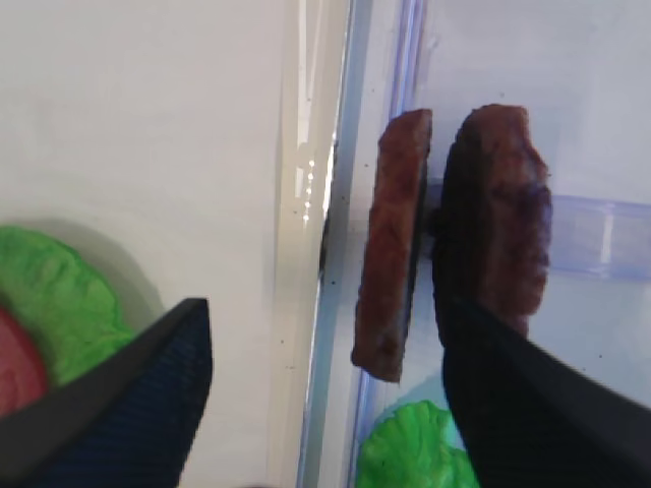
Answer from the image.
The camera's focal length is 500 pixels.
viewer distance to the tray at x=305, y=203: 0.220 m
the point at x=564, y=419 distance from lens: 0.068 m
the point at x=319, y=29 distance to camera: 0.211 m
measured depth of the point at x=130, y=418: 0.077 m
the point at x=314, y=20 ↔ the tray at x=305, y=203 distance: 0.077 m
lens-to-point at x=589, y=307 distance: 0.223 m
